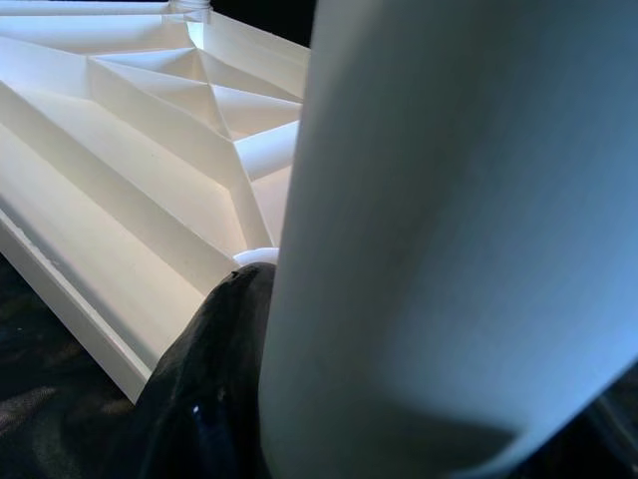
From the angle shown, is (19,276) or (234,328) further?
(19,276)

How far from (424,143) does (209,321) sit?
0.144 feet

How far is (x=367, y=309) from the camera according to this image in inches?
2.08

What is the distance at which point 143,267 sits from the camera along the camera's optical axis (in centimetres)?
14.1

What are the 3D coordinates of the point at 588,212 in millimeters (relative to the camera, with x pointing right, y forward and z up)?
(30, 45, 3)

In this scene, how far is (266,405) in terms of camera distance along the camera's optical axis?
0.062 metres

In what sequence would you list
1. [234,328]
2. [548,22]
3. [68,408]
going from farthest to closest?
1. [68,408]
2. [234,328]
3. [548,22]

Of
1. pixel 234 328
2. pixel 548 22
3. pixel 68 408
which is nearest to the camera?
pixel 548 22

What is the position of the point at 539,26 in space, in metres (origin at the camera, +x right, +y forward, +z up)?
(0.021, 0.038, 0.020)

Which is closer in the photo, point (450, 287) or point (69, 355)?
point (450, 287)

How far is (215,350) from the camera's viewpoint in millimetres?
61

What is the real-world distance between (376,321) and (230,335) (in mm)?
25

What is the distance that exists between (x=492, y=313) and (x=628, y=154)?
2.3cm

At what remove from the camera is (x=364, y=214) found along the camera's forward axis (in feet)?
0.159

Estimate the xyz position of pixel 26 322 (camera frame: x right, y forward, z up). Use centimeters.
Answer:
(-9.7, 13.3, -2.9)

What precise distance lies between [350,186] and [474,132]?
1.5 centimetres

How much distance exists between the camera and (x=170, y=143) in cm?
20.1

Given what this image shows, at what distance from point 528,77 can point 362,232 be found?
2.4cm

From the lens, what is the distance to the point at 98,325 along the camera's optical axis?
123mm

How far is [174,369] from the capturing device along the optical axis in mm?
59

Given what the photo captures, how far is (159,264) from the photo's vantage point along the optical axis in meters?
0.144

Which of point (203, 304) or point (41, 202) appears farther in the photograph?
point (41, 202)
